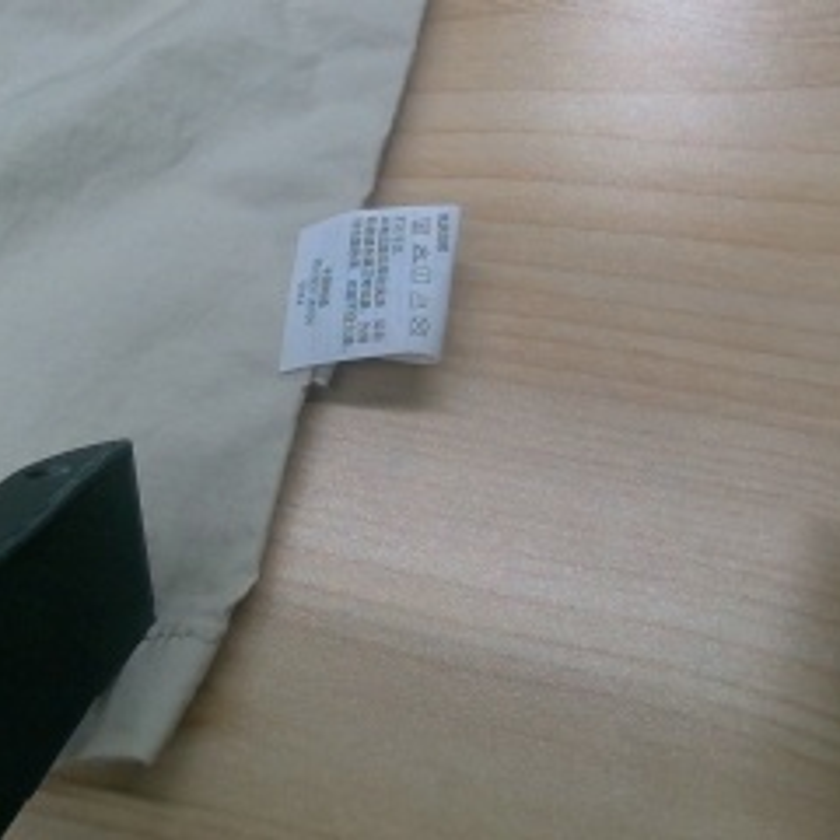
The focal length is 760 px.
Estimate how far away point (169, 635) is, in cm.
10.2
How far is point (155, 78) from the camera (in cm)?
14.1
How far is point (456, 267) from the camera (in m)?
0.12
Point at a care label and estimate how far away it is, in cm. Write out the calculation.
Position in the image: (369, 288)
Opposite edges: (292, 292), (449, 292)
Size in the image = 449 - 292 = 157 px
Physical size ~ 2.5 cm
Distance from the camera = focal length * physical size / size in the image = 760 * 2.5 / 157 = 12.1 cm
